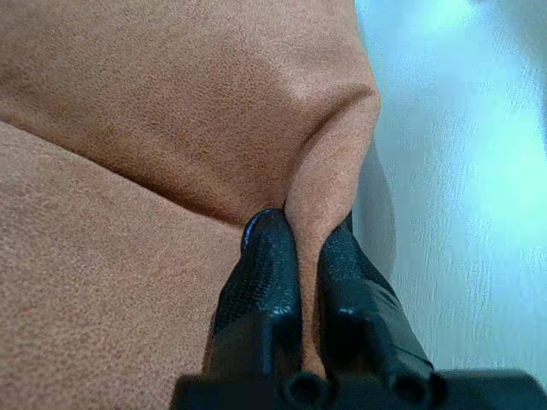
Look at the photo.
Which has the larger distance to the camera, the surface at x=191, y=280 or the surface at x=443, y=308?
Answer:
the surface at x=443, y=308
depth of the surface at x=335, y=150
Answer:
about 8.9 cm
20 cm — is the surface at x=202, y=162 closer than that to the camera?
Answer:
yes
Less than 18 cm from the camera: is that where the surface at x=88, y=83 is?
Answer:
yes
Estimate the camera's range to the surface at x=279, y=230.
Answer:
about 7.4 cm
